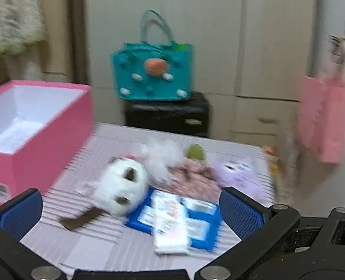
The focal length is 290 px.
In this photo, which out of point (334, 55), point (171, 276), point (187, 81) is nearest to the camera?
point (171, 276)

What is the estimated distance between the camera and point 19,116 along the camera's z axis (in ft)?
1.94

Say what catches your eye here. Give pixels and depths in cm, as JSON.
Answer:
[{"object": "table", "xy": [96, 248], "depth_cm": 32.6}, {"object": "pink patterned cloth", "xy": [194, 175], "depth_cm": 43.2}, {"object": "teal bag", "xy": [153, 72], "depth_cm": 100.7}, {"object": "white packet", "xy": [171, 229], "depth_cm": 34.3}, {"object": "fluffy white plush", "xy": [125, 187], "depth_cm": 37.4}, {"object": "flat blue-framed card", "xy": [205, 227], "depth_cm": 36.4}]

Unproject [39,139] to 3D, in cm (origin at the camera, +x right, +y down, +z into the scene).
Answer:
(-18.7, 0.0, 37.5)

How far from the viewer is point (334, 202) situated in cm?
83.6

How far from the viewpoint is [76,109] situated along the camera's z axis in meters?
0.49

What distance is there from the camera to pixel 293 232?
3.45 inches

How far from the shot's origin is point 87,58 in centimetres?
123.3

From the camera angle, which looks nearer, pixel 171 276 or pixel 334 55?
pixel 171 276

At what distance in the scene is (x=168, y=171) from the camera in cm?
42.6

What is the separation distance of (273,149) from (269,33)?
0.54 metres

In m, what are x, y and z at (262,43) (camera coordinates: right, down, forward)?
(0.394, -0.399, 1.127)

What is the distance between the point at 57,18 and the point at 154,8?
19.84 inches

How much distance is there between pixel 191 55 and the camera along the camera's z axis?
3.547 feet

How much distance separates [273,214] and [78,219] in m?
0.32

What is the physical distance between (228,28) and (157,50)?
1.125ft

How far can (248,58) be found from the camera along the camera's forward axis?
116.1 centimetres

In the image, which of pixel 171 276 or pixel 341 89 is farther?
pixel 341 89
